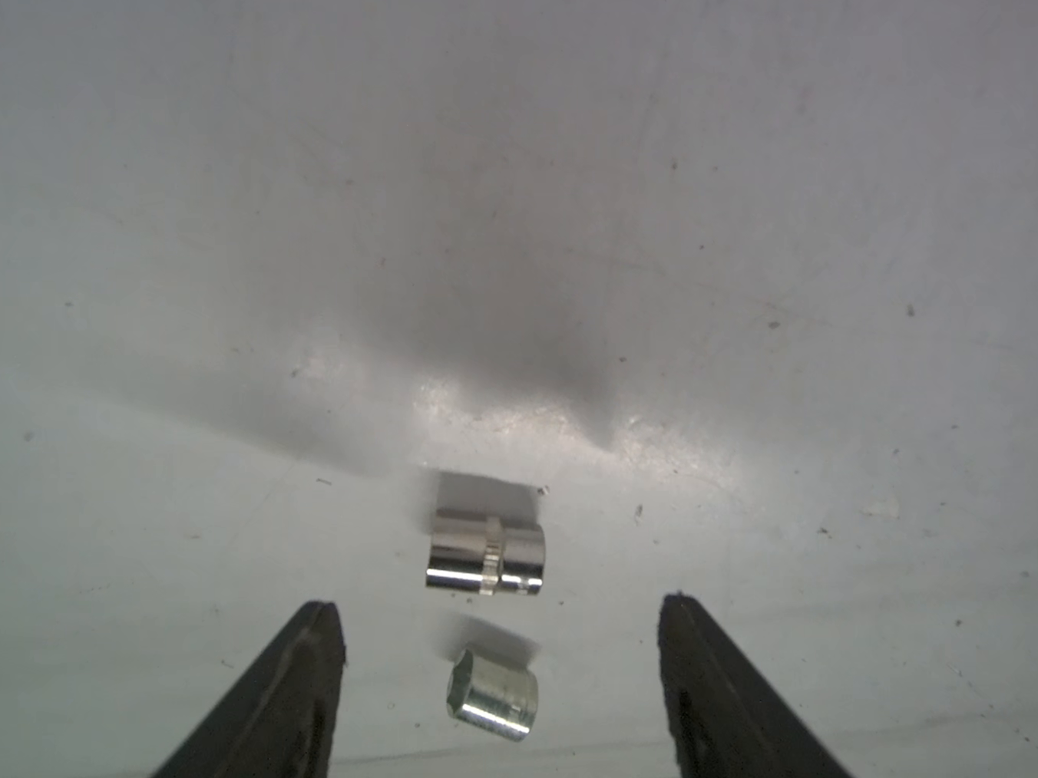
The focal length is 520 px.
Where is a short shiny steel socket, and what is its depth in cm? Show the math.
Location: (494, 693)
Edge pixels: (450, 675), (537, 709)
Span in the image = sqrt((537 - 450)^2 + (709 - 675)^2) = 93 px
Physical span ≈ 2.4 cm
Depth = focal length * physical span / span in the image = 520 * 2.4 / 93 = 13.4 cm
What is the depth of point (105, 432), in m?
0.113
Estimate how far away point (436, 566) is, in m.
0.115
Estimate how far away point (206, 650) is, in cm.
13.9
